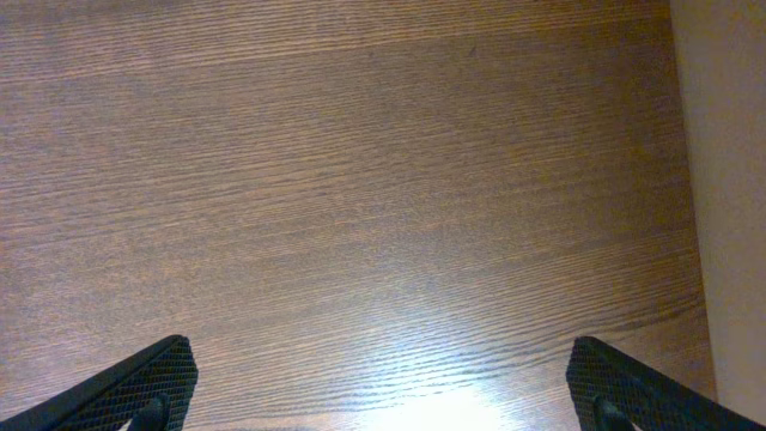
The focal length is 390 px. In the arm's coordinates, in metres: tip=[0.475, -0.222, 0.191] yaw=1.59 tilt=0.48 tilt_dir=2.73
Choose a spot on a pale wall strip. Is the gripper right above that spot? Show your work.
Pale wall strip: pixel (724, 180)
Where the gripper would land: (323, 263)
Offset right in the image ≈ 0.331 m
Offset up in the image ≈ 0.068 m
Image right, in the arm's axes = (cos(yaw), sin(yaw)) = (cos(1.59), sin(1.59)) = (-0.019, 1.000)
Image up, in the arm's axes = (-sin(yaw), cos(yaw)) = (-1.000, -0.019)
Move = offset right × image right + offset up × image up = 0.331 × (-0.019, 1.000) + 0.068 × (-1.000, -0.019) = (-0.074, 0.330) m
New position = tip + move = (0.475, -0.222) + (-0.074, 0.330) = (0.401, 0.108) m
Length of the move = √((-0.074)² + 0.330²) = 0.338 m
Lined up (within 0.02 m)? 0.338 ≥ 0.02, so no
